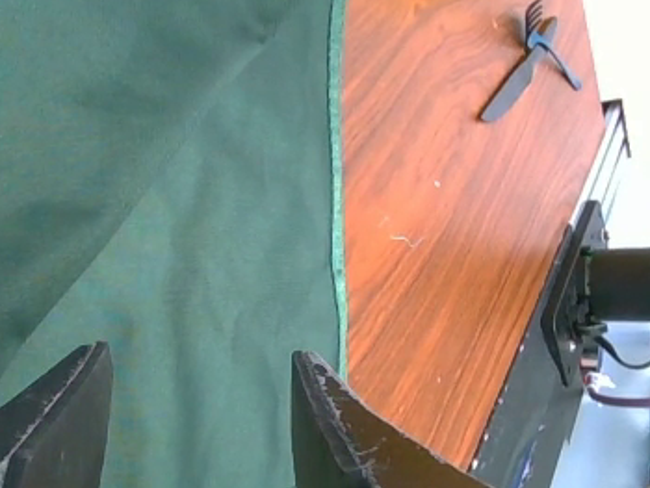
**Question:** What is the lateral distance, with direction, from the gripper tips to the cloth at [13, 39]?
Options: 5.3 cm to the left | 5.3 cm to the right
**Answer:** 5.3 cm to the left

**Question:** How far forward along the gripper's pointing direction does the cloth at [13, 39] sit relative to the gripper's fingertips?
Options: 2.5 cm | 6.1 cm | 9.4 cm | 3.9 cm
**Answer:** 9.4 cm

